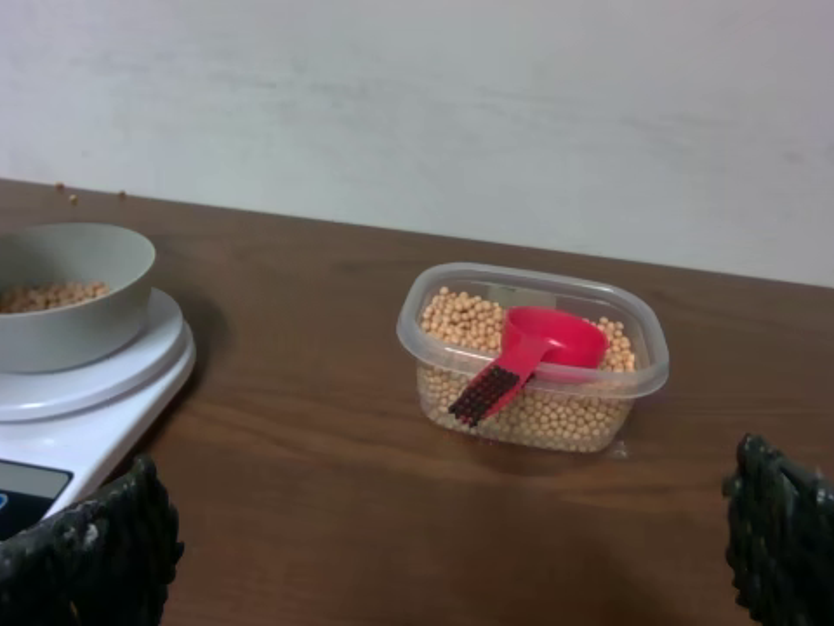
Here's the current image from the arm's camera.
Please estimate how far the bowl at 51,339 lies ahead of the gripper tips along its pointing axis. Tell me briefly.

18.7 centimetres.

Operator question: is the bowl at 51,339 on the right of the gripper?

no

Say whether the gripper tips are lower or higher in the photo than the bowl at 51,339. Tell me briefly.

The gripper tips are lower in the photo.

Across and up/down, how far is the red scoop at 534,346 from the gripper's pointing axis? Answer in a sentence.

To center the red scoop at 534,346 on the tool axis, the gripper moves 5.2 centimetres right and 7.6 centimetres down.

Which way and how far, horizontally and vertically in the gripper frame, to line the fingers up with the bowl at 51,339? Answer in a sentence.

To center the bowl at 51,339 on the tool axis, the gripper moves 20.4 centimetres left and 6.5 centimetres down.

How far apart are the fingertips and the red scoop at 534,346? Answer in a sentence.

It's 22.3 centimetres.

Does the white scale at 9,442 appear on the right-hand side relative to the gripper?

no

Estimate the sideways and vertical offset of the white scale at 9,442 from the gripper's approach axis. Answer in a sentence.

The gripper should go 22.4 centimetres left and 11.2 centimetres down.

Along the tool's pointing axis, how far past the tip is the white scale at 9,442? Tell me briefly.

Roughly 16.2 centimetres ahead of the tips.

